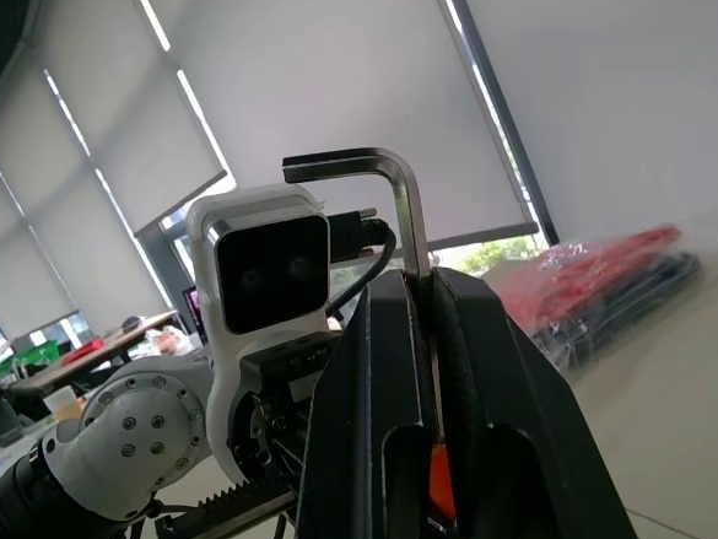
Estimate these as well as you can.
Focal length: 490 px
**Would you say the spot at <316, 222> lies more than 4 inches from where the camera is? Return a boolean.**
True

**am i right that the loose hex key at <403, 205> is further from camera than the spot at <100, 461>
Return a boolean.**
False

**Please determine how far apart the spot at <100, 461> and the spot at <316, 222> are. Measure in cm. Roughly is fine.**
Approximately 15 centimetres.

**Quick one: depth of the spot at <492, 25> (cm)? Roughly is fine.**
Approximately 92 centimetres.

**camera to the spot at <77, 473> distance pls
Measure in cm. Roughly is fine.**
Approximately 22 centimetres.

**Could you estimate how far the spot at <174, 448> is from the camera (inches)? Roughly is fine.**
Approximately 9 inches.

